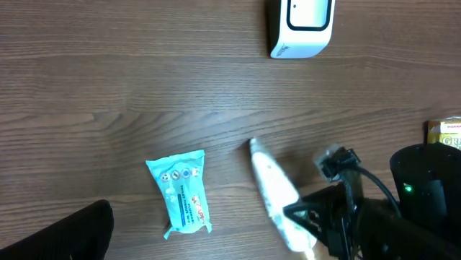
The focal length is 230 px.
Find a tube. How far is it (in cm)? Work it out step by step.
Pixel: (272, 189)
Opposite edges: (265, 206), (299, 193)
Size in the image = sqrt((299 - 265)^2 + (206 - 193)^2) = 36 px
True size ≈ 5.8 cm
Depth = focal length * true size / size in the image = 230 * 5.8 / 36 = 37.1 cm
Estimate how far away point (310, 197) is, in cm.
32.8
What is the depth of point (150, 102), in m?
0.365
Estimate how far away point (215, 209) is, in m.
0.380
